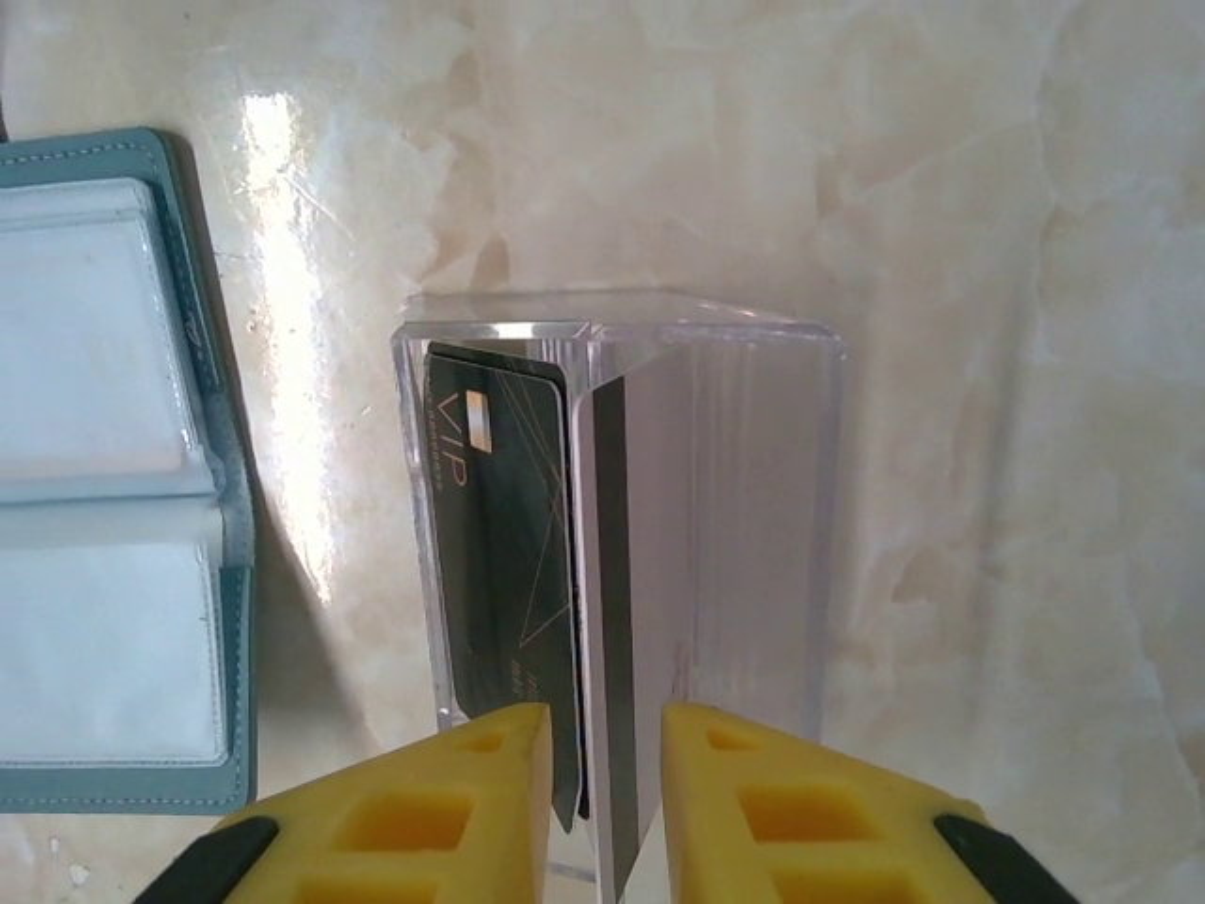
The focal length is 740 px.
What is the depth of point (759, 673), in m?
0.18
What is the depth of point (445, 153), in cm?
15.3
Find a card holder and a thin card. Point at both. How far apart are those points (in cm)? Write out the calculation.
Card holder: pixel (127, 537), depth ~ 17.3 cm
Thin card: pixel (496, 419), depth ~ 13.1 cm
Difference in the image plane ~ 9.7 cm
Depth difference = 17.3 - 13.1 = 4.2 cm
Straight-line distance = sqrt(difference in the image plane**2 + depth difference**2) = sqrt(9.7**2 + 4.2**2) = 10.6 cm
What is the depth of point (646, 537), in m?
0.14
